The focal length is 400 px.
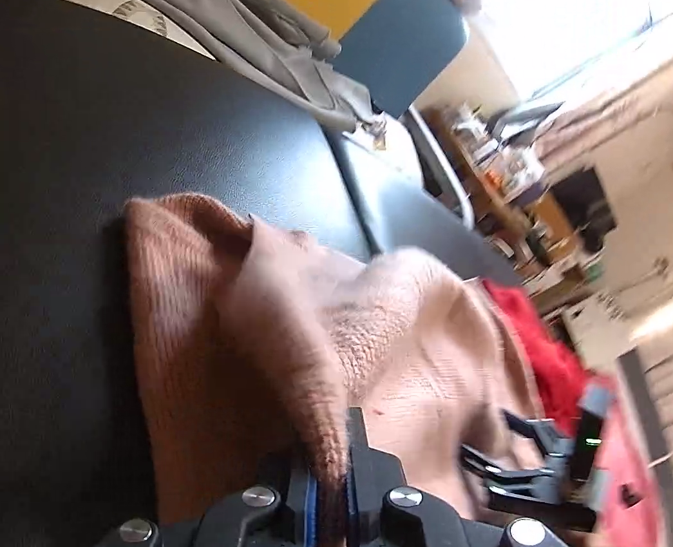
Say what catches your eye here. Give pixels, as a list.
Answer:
- pink knit sweater [234,315]

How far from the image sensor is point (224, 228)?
0.24 m

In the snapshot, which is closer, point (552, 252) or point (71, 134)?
point (71, 134)

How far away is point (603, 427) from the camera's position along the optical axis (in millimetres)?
261

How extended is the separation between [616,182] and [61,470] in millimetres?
3488

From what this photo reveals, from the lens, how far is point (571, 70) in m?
1.67

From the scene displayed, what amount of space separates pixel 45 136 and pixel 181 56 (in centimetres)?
23.2

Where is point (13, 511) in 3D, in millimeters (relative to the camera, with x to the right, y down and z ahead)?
(-132, 93, 99)

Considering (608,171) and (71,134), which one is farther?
(608,171)

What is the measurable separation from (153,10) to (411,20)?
30.21 inches

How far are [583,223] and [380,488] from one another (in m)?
3.26

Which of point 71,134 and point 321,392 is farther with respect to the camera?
point 71,134

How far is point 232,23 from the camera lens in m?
0.65

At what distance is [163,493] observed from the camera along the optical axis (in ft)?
0.47

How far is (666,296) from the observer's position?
251.7 cm

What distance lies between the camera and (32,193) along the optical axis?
17.9 centimetres

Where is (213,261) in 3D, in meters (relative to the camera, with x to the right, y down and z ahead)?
(-0.071, -0.007, 0.223)

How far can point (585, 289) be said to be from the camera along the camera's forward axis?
302.5 centimetres
